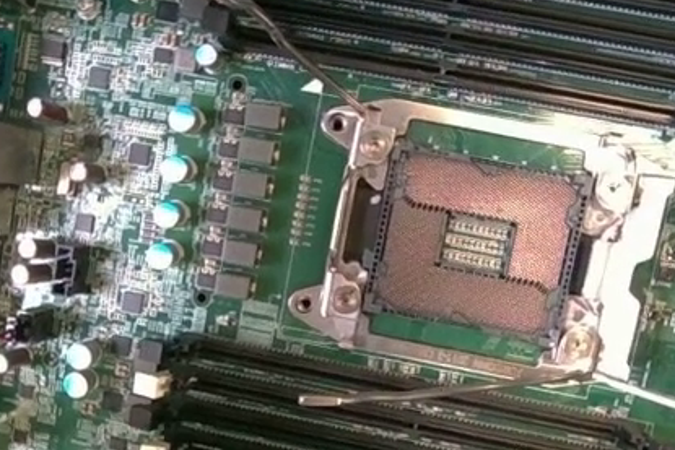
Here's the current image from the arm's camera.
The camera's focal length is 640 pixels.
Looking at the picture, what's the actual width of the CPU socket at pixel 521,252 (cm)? 8.7
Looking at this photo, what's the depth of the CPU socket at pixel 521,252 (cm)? 19.2
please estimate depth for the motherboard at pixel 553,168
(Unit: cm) 19.0
